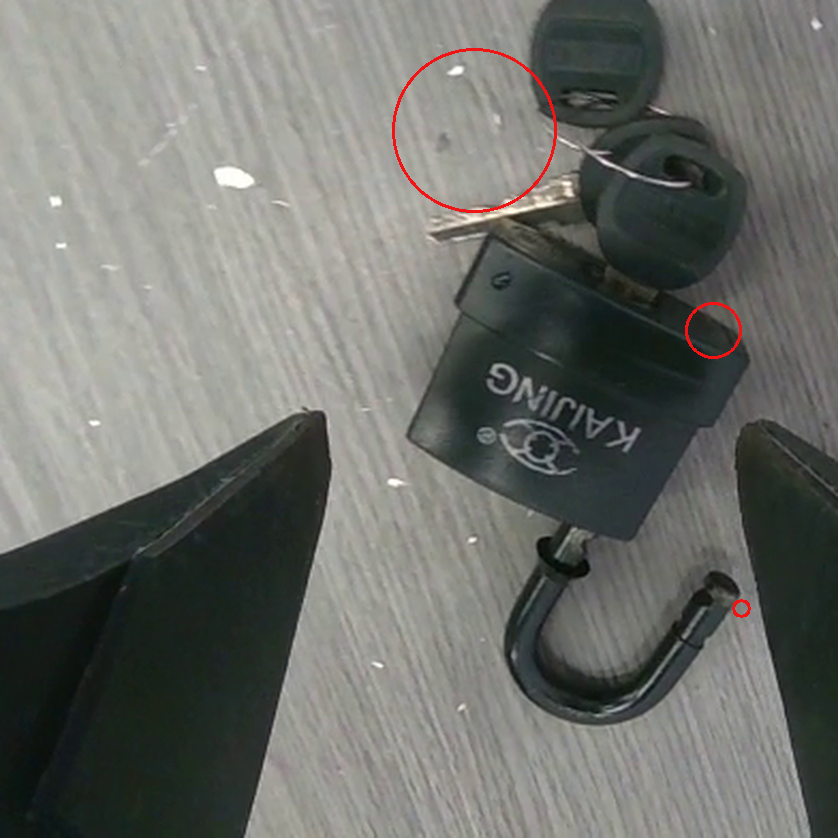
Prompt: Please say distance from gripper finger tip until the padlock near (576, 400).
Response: 15 millimeters

